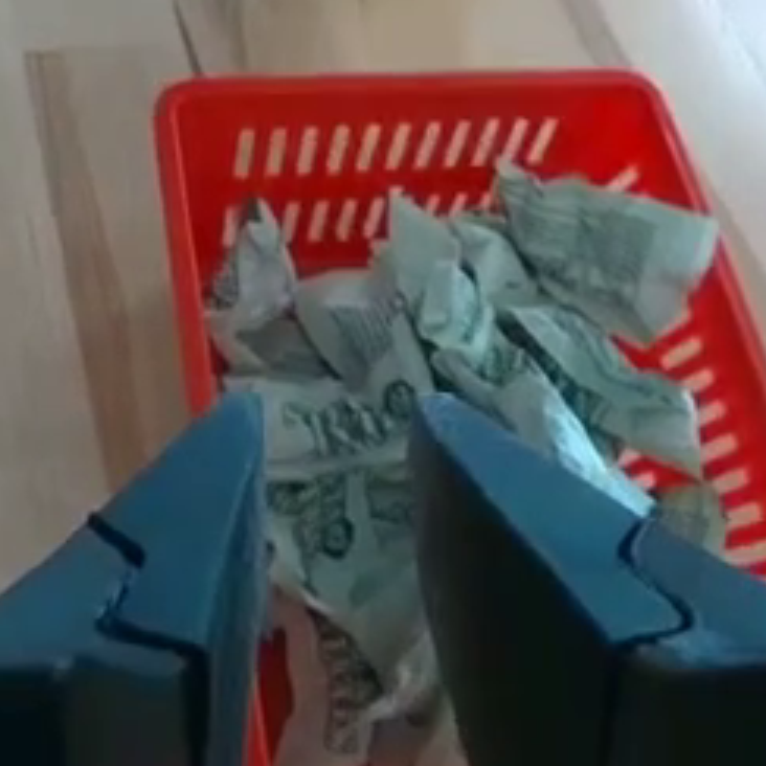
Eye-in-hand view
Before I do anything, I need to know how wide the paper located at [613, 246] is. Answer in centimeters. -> 2.5 cm
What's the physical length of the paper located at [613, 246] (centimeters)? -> 4.0 cm
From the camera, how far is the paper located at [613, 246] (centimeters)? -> 21.2 cm
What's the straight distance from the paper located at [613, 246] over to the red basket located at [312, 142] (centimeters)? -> 6.7 cm
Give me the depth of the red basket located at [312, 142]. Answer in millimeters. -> 222 mm
